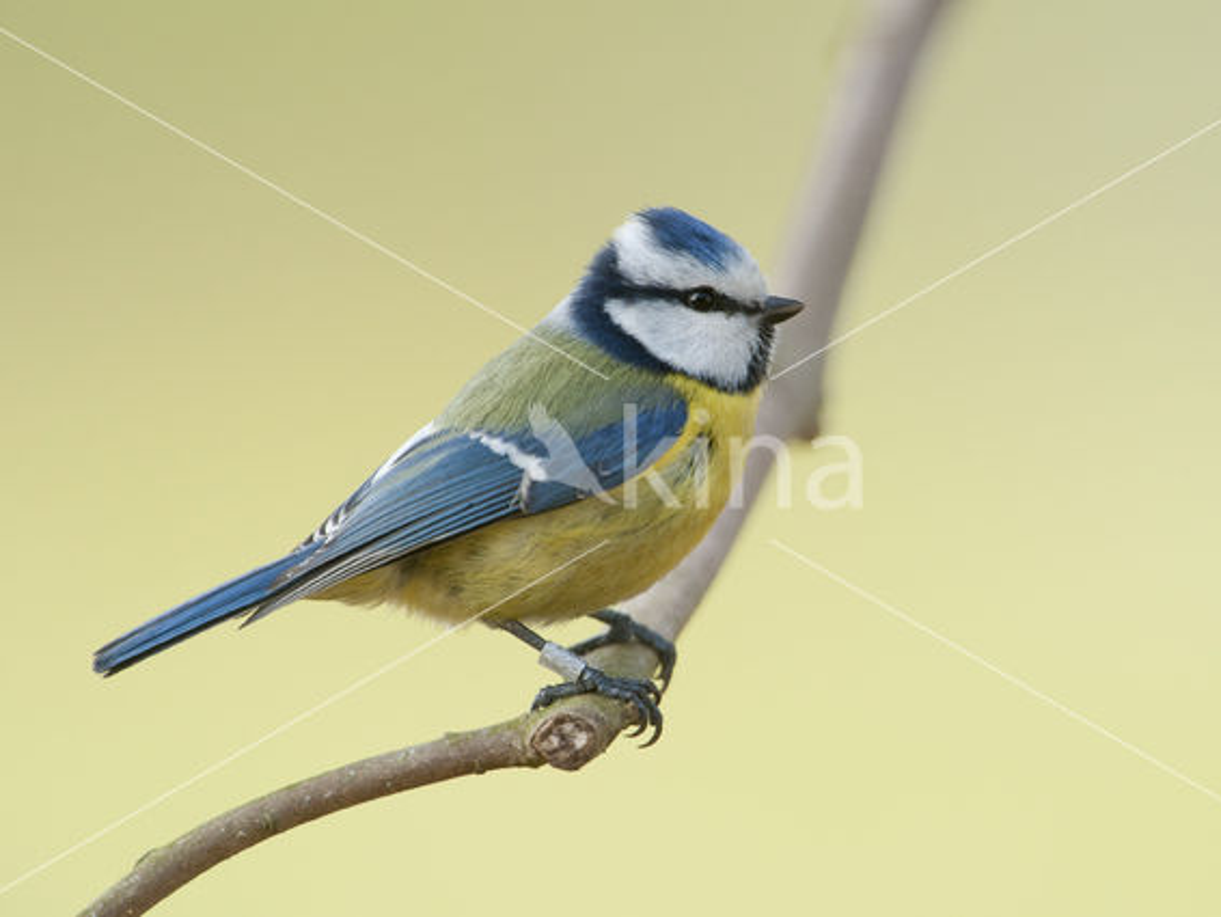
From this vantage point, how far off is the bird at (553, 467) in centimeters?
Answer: 28.6
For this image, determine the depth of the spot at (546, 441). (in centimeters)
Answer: 29.0
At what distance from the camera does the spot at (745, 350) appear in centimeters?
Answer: 30.3
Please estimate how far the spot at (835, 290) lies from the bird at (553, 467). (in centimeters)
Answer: 5.9
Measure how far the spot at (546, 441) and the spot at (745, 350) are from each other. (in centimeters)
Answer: 3.3
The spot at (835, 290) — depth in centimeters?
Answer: 31.9
